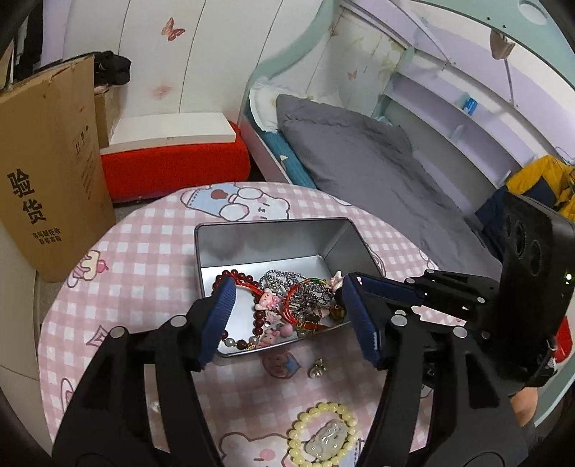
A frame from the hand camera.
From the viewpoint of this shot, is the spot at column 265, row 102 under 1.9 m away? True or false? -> true
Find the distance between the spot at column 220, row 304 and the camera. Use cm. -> about 9.2 cm
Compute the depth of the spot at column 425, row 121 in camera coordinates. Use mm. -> about 1257 mm
